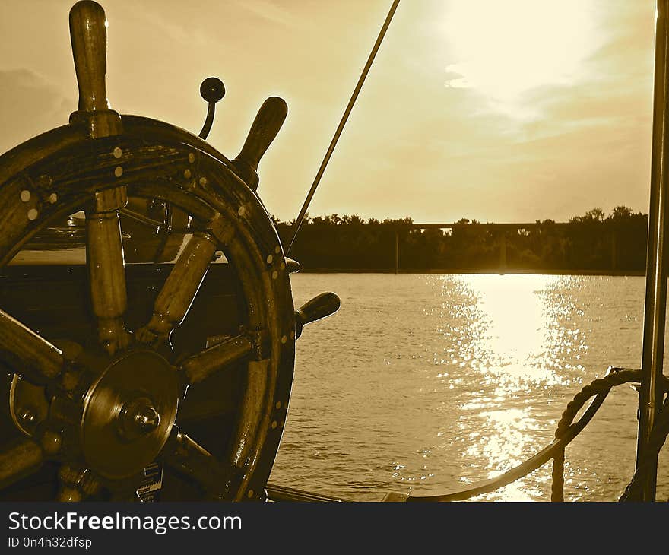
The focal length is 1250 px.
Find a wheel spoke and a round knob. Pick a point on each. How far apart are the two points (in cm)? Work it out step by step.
Wheel spoke: at (107, 267), depth: about 187.0 cm
Round knob: at (138, 419), depth: about 186.5 cm
Difference in the image plane: about 23.1 cm
Depth difference = 187.0 - 186.5 = 0.5 cm
Distance = sqrt(difference in the image plane^2 + depth difference^2) = sqrt(23.1^2 + 0.5^2) = 23.1 cm
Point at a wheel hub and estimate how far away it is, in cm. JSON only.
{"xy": [129, 414], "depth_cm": 185.4}
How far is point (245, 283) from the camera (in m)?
2.087
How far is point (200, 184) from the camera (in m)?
1.935
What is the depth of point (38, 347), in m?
1.793
